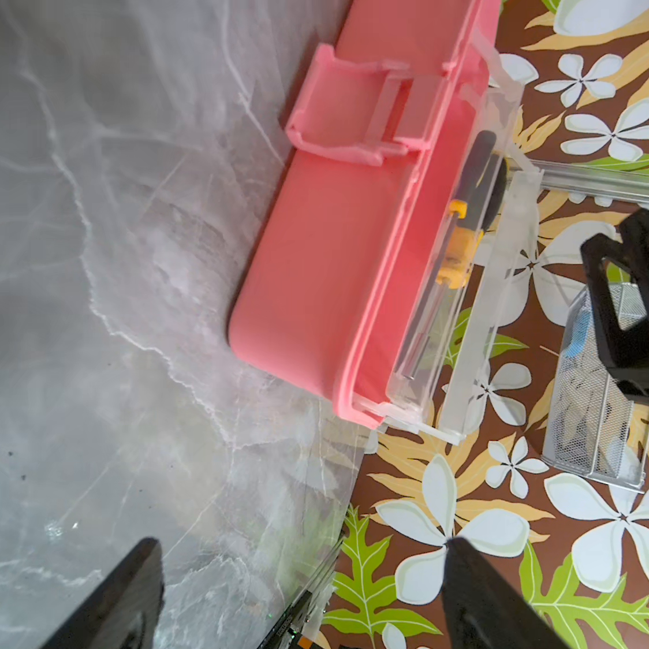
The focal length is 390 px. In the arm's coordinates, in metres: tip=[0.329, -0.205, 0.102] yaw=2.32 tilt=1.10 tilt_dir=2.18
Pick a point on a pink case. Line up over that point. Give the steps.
Pink case: at (380, 123)
Spot straight below the gripper: (50, 433)
Gap right in the image ~ 0.159 m
Gap up in the image ~ 0.072 m
Image right, in the arm's axes = (cos(yaw), sin(yaw)) = (cos(2.32), sin(2.32)) = (-0.681, 0.732)
Image up, in the arm's axes = (-sin(yaw), cos(yaw)) = (-0.732, -0.681)
Move = gap right * image right + gap up * image up = 0.159 * (-0.681, 0.732) + 0.072 * (-0.732, -0.681) = (-0.161, 0.067) m
Goal = tip + move = (0.329, -0.205) + (-0.161, 0.067) = (0.168, -0.138) m
Distance to move = sqrt((-0.161)**2 + 0.067**2) = 0.174 m
Lined up before moving (within 0.02 m)? 0.174 >= 0.02, so no
